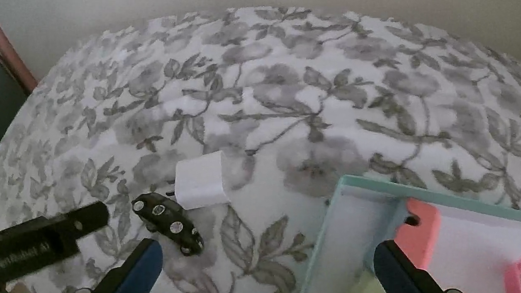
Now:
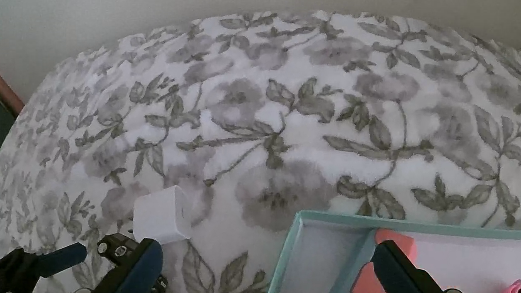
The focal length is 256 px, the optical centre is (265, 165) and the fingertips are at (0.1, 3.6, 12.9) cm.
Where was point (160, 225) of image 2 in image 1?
[203, 186]
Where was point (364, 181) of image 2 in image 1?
[393, 160]
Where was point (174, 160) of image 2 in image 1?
[216, 130]
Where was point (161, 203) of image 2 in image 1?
[205, 166]
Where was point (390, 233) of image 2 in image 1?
[418, 202]
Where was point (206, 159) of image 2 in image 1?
[249, 130]
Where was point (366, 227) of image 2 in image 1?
[398, 196]
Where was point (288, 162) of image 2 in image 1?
[328, 137]
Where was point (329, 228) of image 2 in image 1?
[365, 197]
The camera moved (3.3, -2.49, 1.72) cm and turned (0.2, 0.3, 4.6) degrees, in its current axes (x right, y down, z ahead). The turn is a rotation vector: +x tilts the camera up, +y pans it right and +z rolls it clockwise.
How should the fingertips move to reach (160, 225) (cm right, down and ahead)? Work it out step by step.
Match in image 1: (203, 186)
Lens distortion: too large to triangulate
Depth ≈ 17.5 cm
Right of the camera ≈ -7.8 cm
Down from the camera ≈ 4.4 cm
Offset = (right, down, depth) - fingertips = (-7.8, 4.4, 17.5) - (0.1, 3.6, 12.9) = (-7.9, 0.8, 4.6) cm
Between the fingers? no
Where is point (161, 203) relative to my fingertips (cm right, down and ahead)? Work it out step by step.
Match in image 1: (205, 166)
Lens distortion: too large to triangulate
Depth ≈ 18.6 cm
Right of the camera ≈ -8.1 cm
Down from the camera ≈ 2.9 cm
Offset = (right, down, depth) - fingertips = (-8.1, 2.9, 18.6) - (0.1, 3.6, 12.9) = (-8.2, -0.7, 5.7) cm
Between the fingers? no
